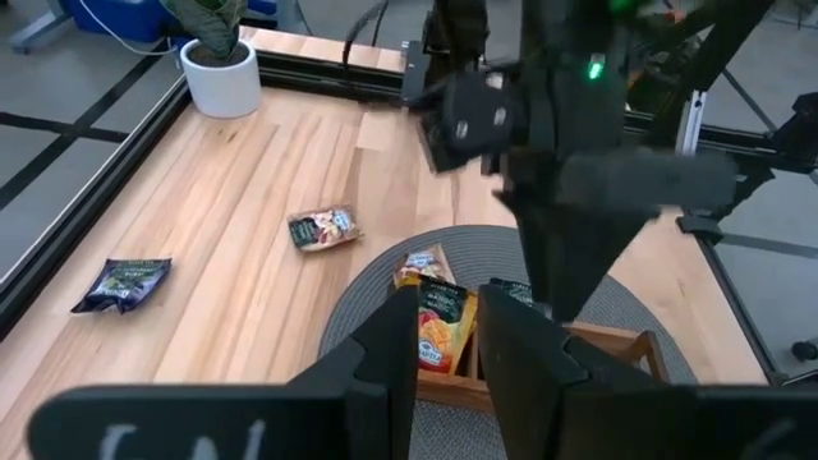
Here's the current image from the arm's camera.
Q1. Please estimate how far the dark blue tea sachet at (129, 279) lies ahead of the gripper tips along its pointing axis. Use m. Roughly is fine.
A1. 0.26 metres.

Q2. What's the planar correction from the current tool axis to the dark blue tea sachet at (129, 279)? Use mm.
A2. Shift 284 millimetres to the left and 121 millimetres down.

